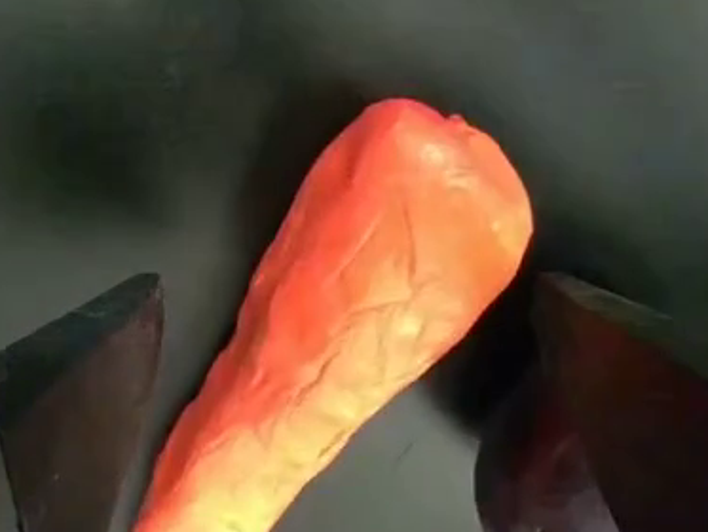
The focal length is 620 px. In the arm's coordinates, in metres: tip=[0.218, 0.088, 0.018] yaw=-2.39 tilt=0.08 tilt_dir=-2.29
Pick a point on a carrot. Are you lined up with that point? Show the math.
Carrot: at (357, 320)
Going straight down, the gripper lands at: (365, 306)
Gap right in the image ≈ -0.002 m
Gap up in the image ≈ 0.001 m
Image right, in the arm's axes = (cos(yaw), sin(yaw)) = (cos(-2.39), sin(-2.39)) = (-0.731, -0.683)
Image up, in the arm's axes = (-sin(yaw), cos(yaw)) = (0.683, -0.731)
Move = gap right × image right + gap up × image up = -0.002 × (-0.731, -0.683) + 0.001 × (0.683, -0.731) = (0.002, 0.001) m
Target = tip + move = (0.218, 0.088) + (0.002, 0.001) = (0.220, 0.089) m
Length of the move = √(0.002² + 0.001²) = 0.002 m
Lined up (within 0.02 m)? 0.002 < 0.02, so yes
